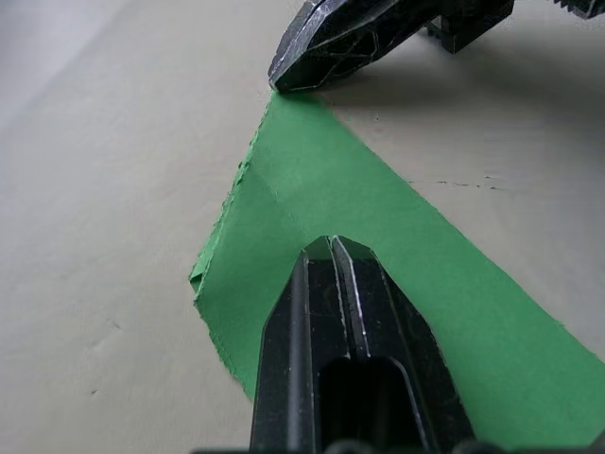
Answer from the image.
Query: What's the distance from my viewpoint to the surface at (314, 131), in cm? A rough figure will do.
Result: 13 cm
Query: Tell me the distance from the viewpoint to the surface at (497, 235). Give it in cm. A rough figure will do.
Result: 11 cm
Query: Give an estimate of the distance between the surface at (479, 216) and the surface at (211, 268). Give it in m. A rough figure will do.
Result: 0.08 m
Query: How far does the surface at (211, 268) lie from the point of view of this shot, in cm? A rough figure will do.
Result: 10 cm
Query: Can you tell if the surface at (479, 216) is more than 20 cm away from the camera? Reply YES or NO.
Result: NO
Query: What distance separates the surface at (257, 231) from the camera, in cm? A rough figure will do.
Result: 10 cm
